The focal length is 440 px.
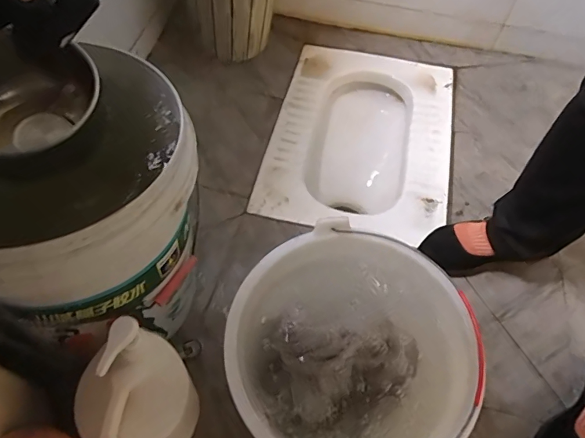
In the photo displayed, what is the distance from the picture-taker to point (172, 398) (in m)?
0.52

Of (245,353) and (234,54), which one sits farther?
(234,54)

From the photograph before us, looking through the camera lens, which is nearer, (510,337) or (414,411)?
(414,411)

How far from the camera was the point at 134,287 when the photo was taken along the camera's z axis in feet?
1.69

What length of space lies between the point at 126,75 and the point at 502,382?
0.72 metres

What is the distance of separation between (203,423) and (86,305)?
0.909 ft

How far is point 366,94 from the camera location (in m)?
1.14

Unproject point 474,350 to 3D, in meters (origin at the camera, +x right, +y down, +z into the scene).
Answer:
(0.212, 0.153, 0.510)

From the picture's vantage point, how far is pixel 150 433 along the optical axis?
49.4 centimetres

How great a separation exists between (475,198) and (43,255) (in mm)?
803

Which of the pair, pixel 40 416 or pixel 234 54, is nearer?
pixel 40 416

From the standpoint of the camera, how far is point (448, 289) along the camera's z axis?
1.818ft

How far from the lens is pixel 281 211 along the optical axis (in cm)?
87.6

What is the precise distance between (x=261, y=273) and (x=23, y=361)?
39.0 centimetres

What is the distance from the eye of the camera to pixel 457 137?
1006mm

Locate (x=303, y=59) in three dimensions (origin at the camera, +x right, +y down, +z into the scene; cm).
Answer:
(3.0, -41.8, 114.4)

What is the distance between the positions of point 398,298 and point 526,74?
826 millimetres

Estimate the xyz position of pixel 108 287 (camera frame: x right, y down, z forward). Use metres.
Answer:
(-0.198, 0.073, 0.472)

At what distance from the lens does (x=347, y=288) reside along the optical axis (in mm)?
609

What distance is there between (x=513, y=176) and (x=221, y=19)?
732 millimetres

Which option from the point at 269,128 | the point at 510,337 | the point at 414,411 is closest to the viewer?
the point at 414,411

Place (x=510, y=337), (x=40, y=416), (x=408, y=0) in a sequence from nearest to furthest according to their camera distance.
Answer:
(x=40, y=416) → (x=510, y=337) → (x=408, y=0)

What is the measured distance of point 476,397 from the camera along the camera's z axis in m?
0.48
